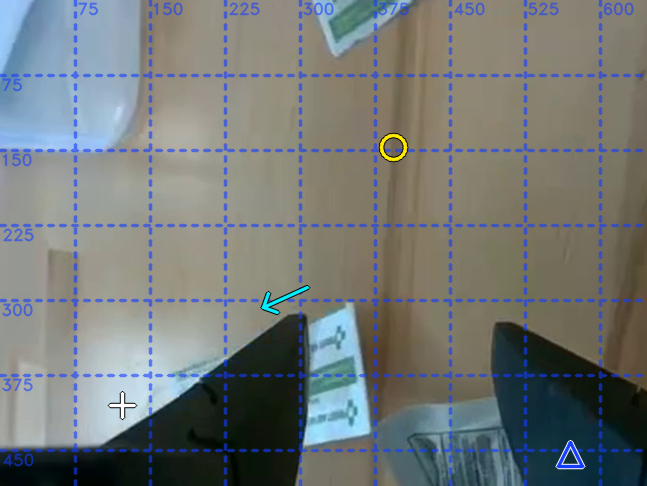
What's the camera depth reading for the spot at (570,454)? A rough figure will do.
73 millimetres
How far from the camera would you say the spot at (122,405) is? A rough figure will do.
209 millimetres
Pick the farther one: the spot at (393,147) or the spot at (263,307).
The spot at (263,307)
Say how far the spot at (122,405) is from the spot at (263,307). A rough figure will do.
80 millimetres
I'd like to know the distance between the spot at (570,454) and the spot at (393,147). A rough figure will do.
95 millimetres
